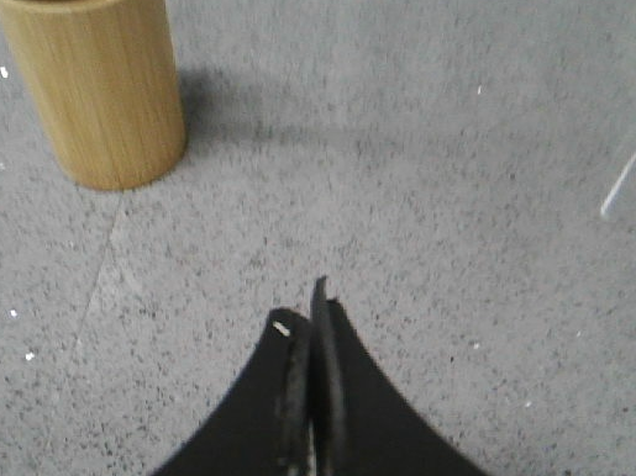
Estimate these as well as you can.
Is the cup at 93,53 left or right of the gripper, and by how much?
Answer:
Seen from the wrist camera, the cup at 93,53 is offset from the fingertips by 10.1 centimetres left.
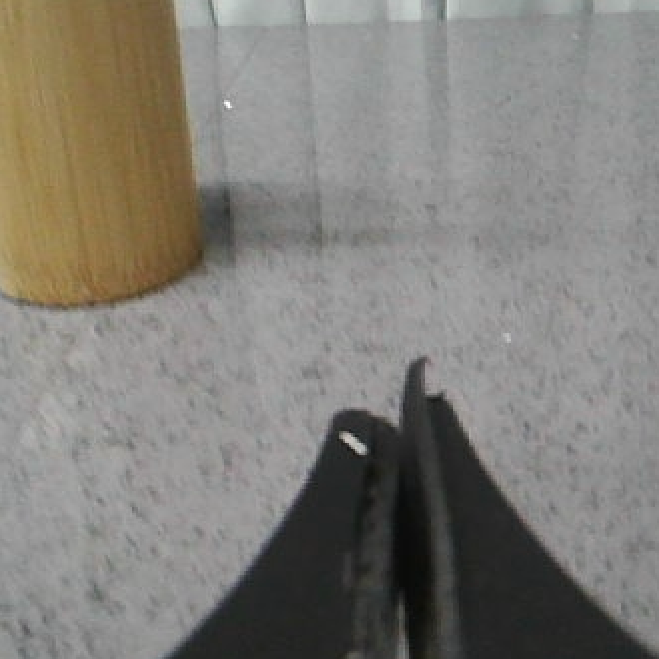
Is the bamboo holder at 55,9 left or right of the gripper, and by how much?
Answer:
Seen from the wrist camera, the bamboo holder at 55,9 is offset from the fingertips by 10.9 centimetres left.
